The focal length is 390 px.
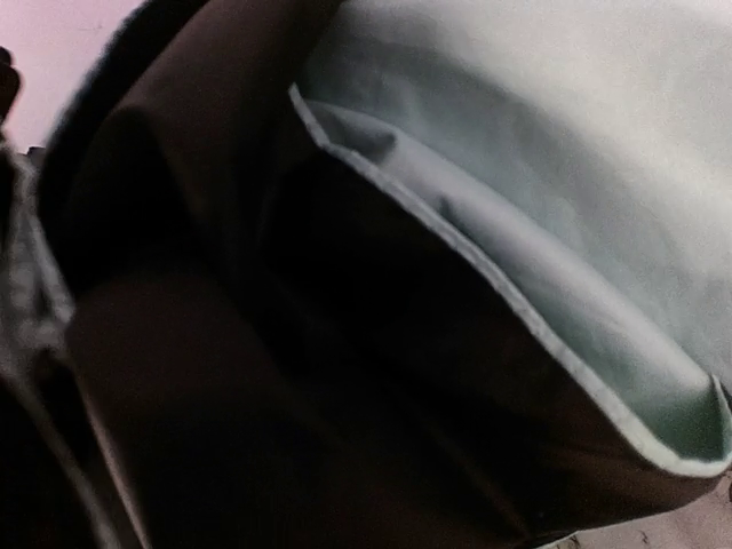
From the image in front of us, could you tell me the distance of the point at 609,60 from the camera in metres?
0.066

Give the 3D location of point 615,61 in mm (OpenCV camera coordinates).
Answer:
(57, -46, 65)

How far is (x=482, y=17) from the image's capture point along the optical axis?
9.3 cm

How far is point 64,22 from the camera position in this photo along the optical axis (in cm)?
38.9

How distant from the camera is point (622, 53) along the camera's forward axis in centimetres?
6.4

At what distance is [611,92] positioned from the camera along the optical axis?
6.7 centimetres

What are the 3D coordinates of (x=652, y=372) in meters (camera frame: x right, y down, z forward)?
(0.061, 0.020, 0.063)

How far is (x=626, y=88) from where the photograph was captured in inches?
2.53

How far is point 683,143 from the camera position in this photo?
59 mm

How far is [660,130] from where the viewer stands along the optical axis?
0.201 feet

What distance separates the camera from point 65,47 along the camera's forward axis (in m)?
0.420

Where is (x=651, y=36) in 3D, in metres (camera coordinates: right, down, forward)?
(0.064, -0.051, 0.058)
